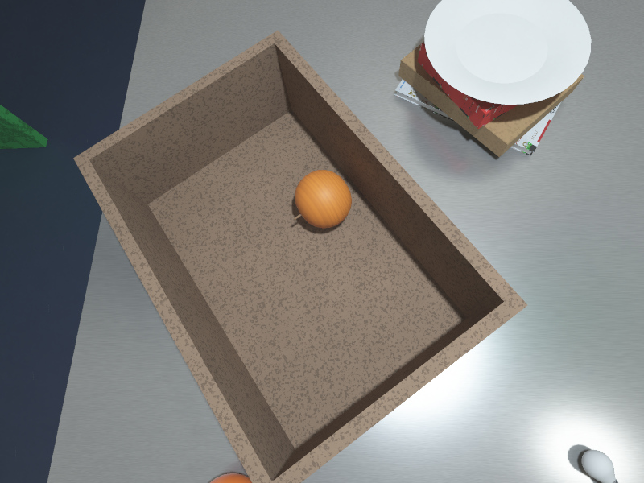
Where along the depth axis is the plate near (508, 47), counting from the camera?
45.1 cm
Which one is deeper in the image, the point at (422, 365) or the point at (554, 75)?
the point at (554, 75)
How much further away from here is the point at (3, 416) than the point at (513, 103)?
69.0 cm
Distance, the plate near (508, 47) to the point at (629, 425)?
42.6 cm
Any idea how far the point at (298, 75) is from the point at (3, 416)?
130.6 cm
